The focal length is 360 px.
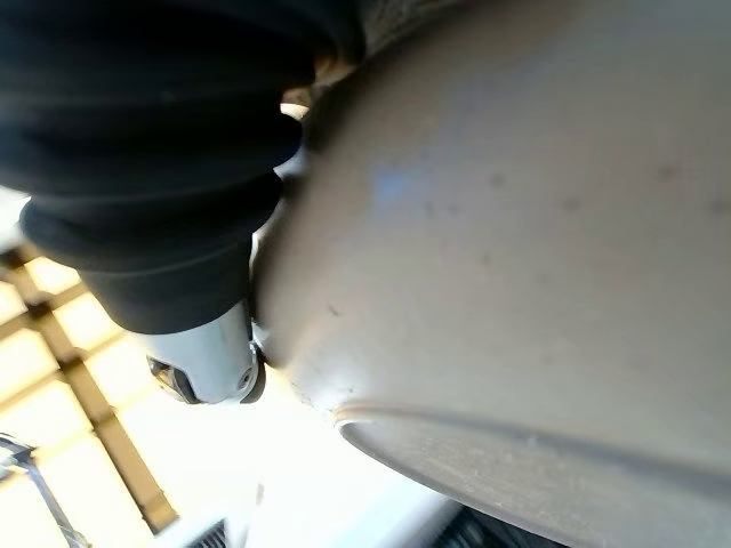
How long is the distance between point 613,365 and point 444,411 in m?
0.04

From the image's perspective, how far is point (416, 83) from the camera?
0.06 meters

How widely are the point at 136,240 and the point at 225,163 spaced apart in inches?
0.93

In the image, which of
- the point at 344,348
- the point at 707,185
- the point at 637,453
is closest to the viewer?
the point at 707,185

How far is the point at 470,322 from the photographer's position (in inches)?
2.90

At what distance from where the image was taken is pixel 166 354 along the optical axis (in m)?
0.11

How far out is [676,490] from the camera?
71 millimetres

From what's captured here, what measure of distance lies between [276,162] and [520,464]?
0.09 m

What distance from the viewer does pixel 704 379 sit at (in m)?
0.06

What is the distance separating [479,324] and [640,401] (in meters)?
0.03

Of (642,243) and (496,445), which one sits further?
(496,445)

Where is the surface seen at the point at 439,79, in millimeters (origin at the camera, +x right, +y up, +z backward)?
(15, 35, -59)

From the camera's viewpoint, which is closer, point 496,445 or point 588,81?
point 588,81

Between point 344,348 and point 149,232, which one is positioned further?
point 344,348

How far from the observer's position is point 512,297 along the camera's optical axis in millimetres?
67

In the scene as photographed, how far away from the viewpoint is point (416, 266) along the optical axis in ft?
0.25

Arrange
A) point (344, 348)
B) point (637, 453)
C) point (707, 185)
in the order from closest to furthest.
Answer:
point (707, 185)
point (637, 453)
point (344, 348)

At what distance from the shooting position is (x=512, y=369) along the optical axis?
73 millimetres

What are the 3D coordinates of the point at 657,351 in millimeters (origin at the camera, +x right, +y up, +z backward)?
(50, -10, -58)

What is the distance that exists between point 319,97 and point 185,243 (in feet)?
0.13

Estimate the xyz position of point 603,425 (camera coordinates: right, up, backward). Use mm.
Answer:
(48, -25, -68)

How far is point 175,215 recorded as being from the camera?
69 millimetres

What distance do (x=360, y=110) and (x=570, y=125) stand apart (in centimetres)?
3.5
